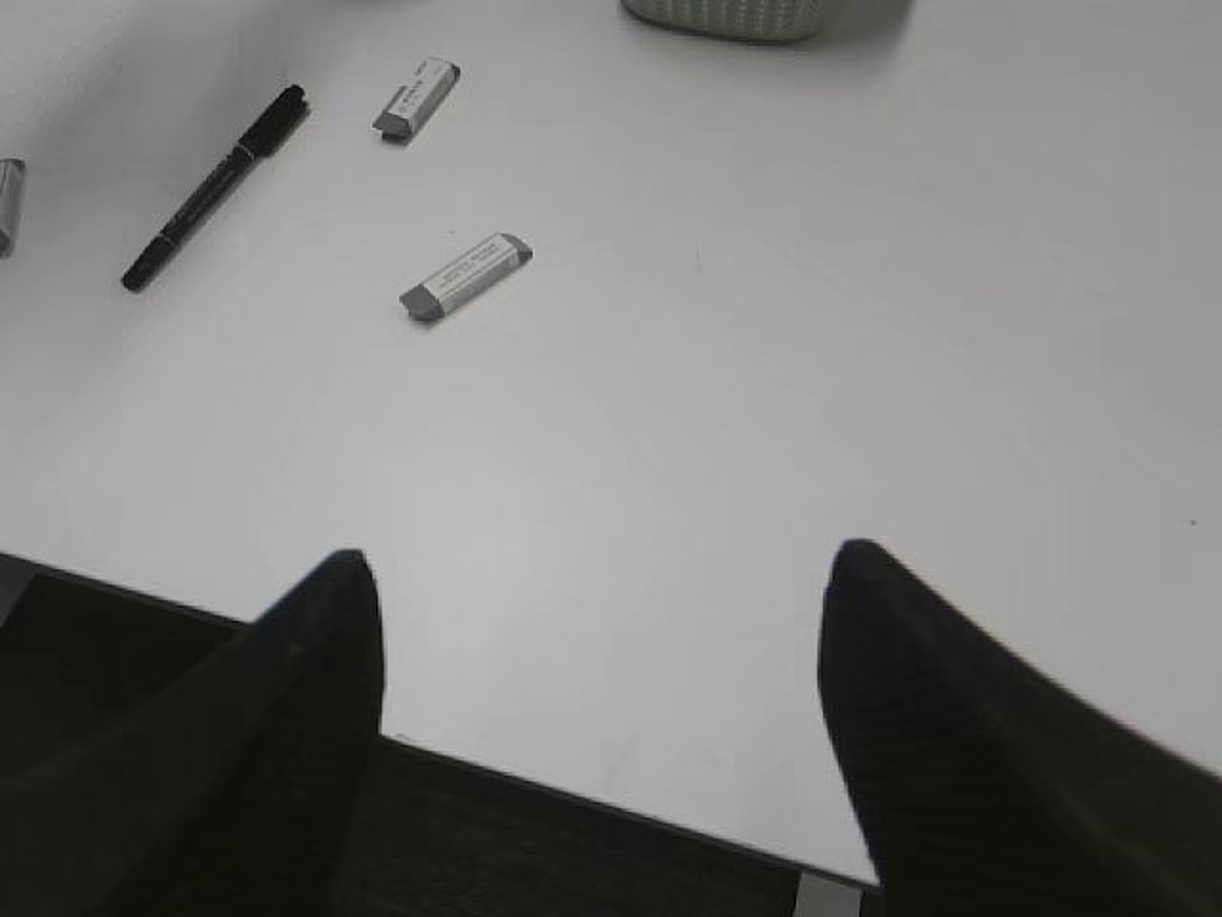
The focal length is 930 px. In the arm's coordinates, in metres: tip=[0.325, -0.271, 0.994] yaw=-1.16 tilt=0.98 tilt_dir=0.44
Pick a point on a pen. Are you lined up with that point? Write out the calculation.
Pen: pixel (212, 186)
Where the gripper would land if lowered straight down: (632, 851)
Offset right in the picture: about -0.191 m
Offset up in the picture: about 0.296 m
Picture right, in the arm's axes = (cos(yaw), sin(yaw)) = (cos(-1.16), sin(-1.16)) = (0.399, -0.917)
Picture up, in the arm's axes = (-sin(yaw), cos(yaw)) = (0.917, 0.399)
Move = offset right * picture right + offset up * picture up = -0.191 * (0.399, -0.917) + 0.296 * (0.917, 0.399) = (0.195, 0.293) m
Target = tip + move = (0.325, -0.271) + (0.195, 0.293) = (0.520, 0.022) m
Distance to move = sqrt(0.195^2 + 0.293^2) = 0.352 m
Lined up (within 0.02 m)? 0.352 >= 0.02, so no
